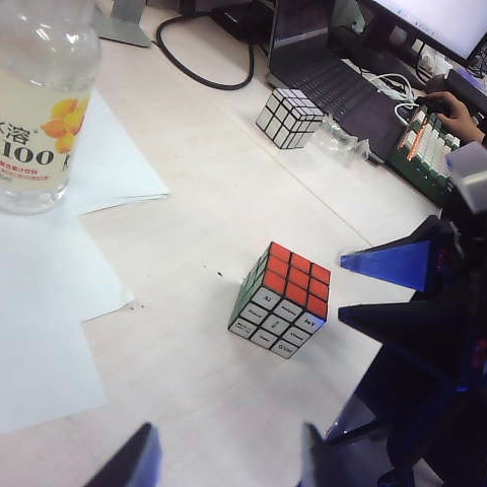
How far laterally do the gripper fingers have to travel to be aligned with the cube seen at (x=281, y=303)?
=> Probably 13 millimetres to the right.
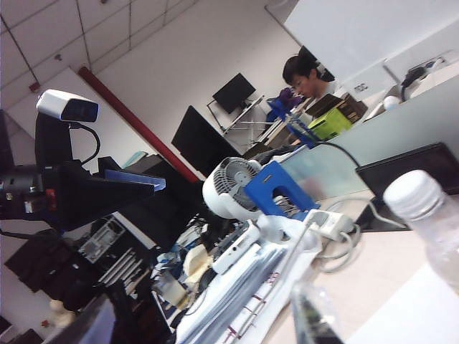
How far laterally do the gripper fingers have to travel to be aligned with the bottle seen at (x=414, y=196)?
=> Probably 151 millimetres to the right.
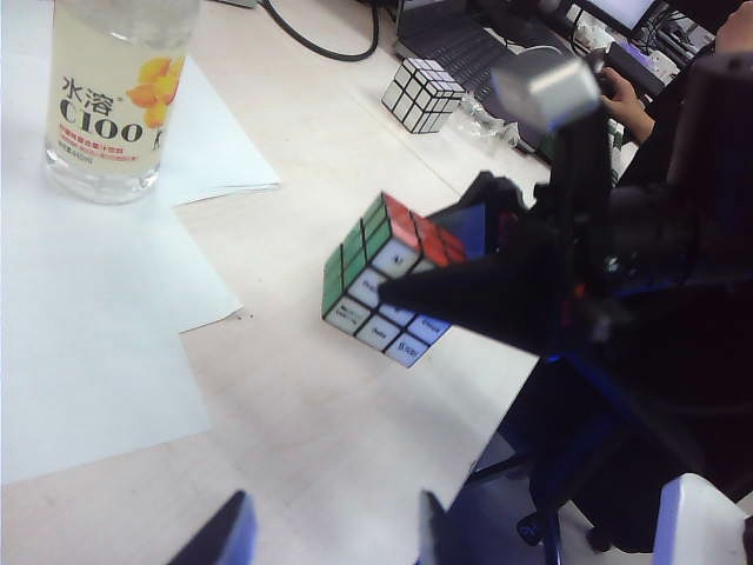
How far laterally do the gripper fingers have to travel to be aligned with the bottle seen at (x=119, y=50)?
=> Probably 122 millimetres to the left.
